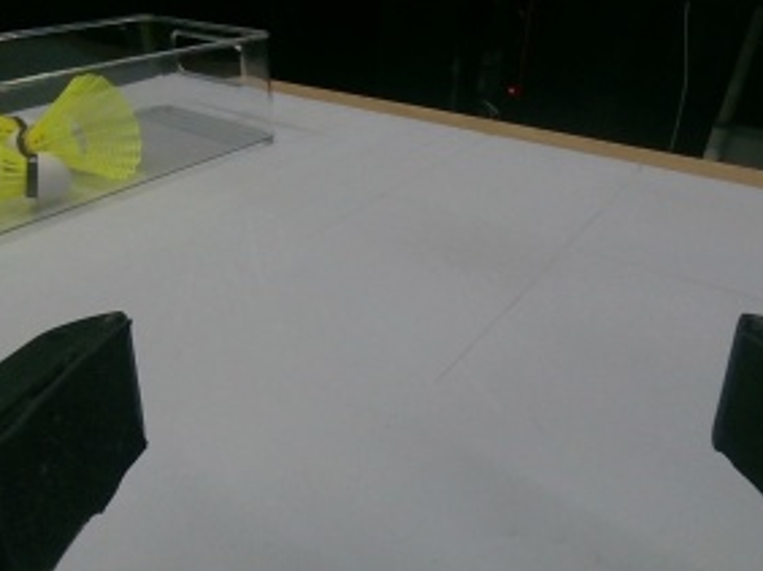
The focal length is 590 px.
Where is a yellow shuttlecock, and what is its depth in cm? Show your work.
Pixel: (85, 131)
Edges: (47, 108), (139, 141)
Apparent size = sqrt((139 - 47)**2 + (141 - 108)**2) = 98 px
Real size ~ 5.7 cm
Distance from the camera = focal length * real size / apparent size = 590 * 5.7 / 98 = 34.3 cm
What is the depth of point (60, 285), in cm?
28.1
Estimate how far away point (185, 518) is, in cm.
17.5
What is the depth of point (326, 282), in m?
0.283
